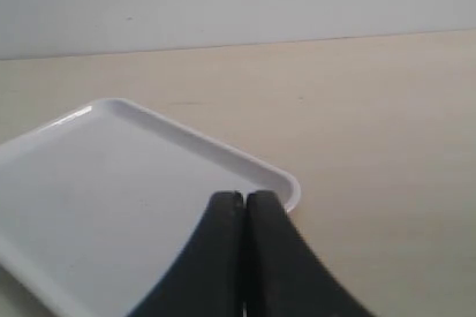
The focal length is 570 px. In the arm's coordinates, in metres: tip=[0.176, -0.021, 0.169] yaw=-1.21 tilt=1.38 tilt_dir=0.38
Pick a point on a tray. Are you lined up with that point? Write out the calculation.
Tray: at (85, 204)
Where the gripper would land if lowered straight down: below the image
Gap right in the image ≈ -0.136 m
Gap up in the image ≈ 0.247 m
Image right, in the arm's axes = (cos(yaw), sin(yaw)) = (cos(-1.21), sin(-1.21)) = (0.353, -0.936)
Image up, in the arm's axes = (-sin(yaw), cos(yaw)) = (0.936, 0.353)
Move = gap right · image right + gap up · image up = -0.136 · (0.353, -0.936) + 0.247 · (0.936, 0.353) = (0.183, 0.214) m
Goal = tip + move = (0.176, -0.021) + (0.183, 0.214) = (0.359, 0.193) m
Length of the move = √(0.183² + 0.214²) = 0.282 m
Lined up (within 0.02 m)? 0.282 ≥ 0.02, so no
